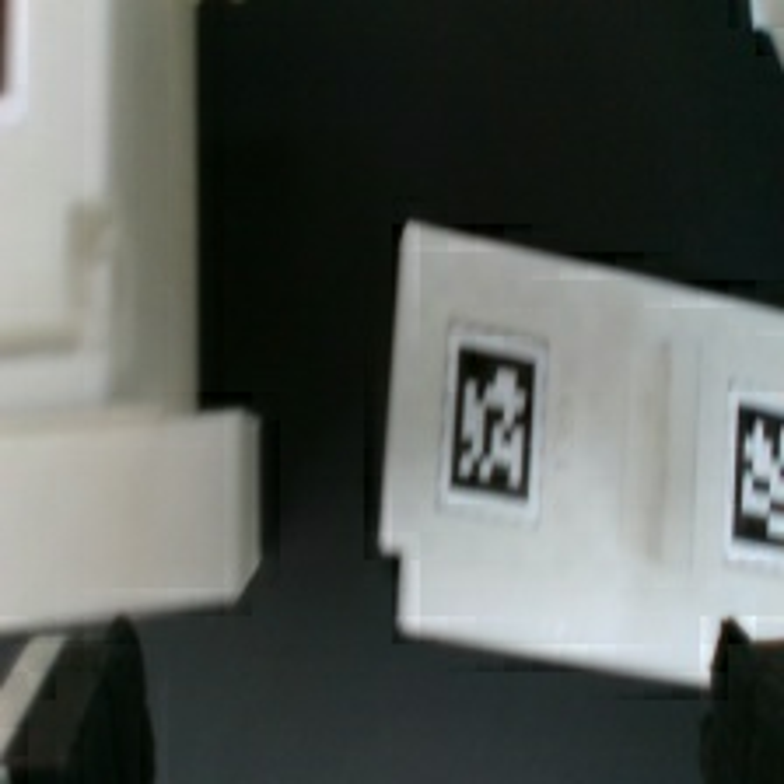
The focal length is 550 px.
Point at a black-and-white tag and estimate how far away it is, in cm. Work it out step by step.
Position in the image: (495, 421)
Edge pixels: (447, 420), (542, 426)
Apparent size = sqrt((542 - 447)**2 + (426 - 420)**2) = 95 px
Actual size ~ 2.4 cm
Depth = focal length * actual size / apparent size = 550 * 2.4 / 95 = 13.9 cm
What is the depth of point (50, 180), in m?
0.084
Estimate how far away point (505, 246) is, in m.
0.140
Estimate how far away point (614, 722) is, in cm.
15.1
